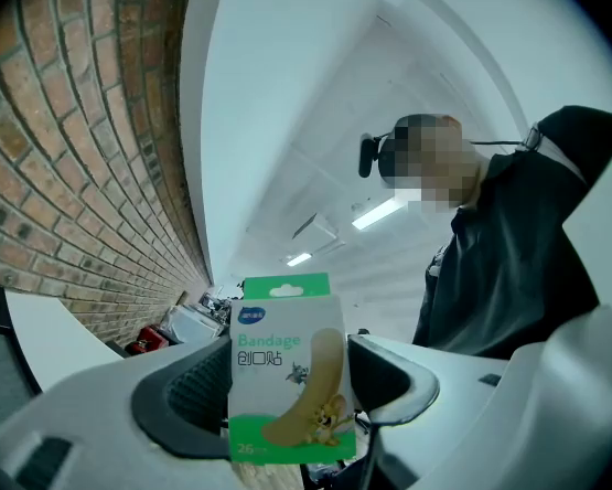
From the viewpoint of this photo, the point at (x=315, y=206) is 2.78 m away.
From the viewpoint of this photo, the package seen at (x=285, y=351) is 0.08 m away.
From the viewpoint of this photo, the point at (x=292, y=214) is 3.14 m away.
From the viewpoint of this photo, the point at (x=283, y=119) is 1.10 m away.
From the viewpoint of this photo, the point at (x=307, y=348) is 0.08 m away.
From the viewpoint of this photo, the point at (x=253, y=370) is 0.07 m away.
Seen from the camera, the point at (x=242, y=190) lies at a depth of 1.34 m.
